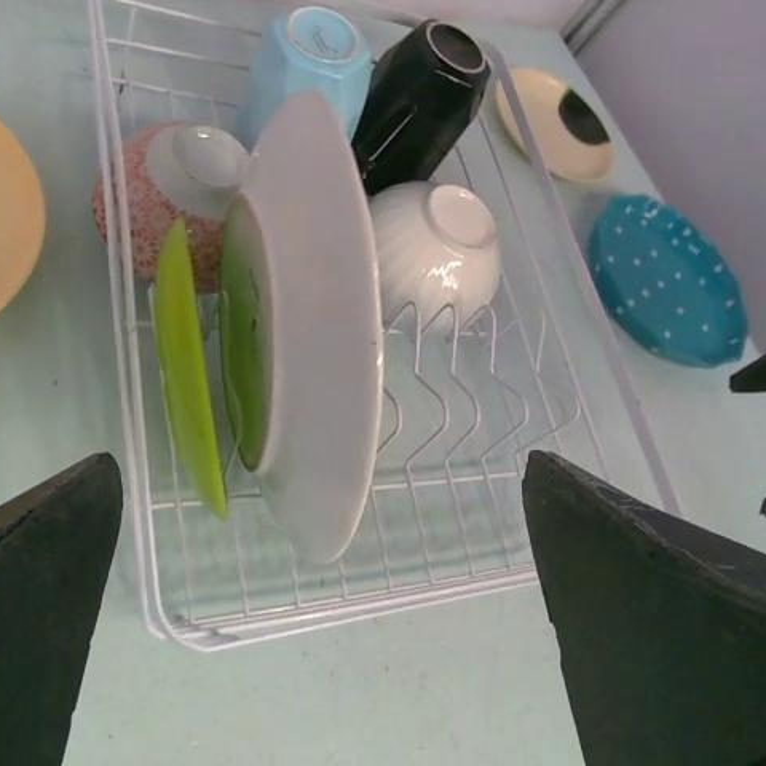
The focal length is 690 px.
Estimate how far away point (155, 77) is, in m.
0.517
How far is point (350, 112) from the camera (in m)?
0.428
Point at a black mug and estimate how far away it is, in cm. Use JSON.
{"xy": [431, 75], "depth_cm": 44.2}
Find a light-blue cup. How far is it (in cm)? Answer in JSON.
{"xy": [313, 56], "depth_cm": 39.9}
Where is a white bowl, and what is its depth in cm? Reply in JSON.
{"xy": [436, 235], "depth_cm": 44.6}
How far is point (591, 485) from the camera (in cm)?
11.7
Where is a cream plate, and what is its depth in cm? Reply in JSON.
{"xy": [299, 315], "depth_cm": 25.8}
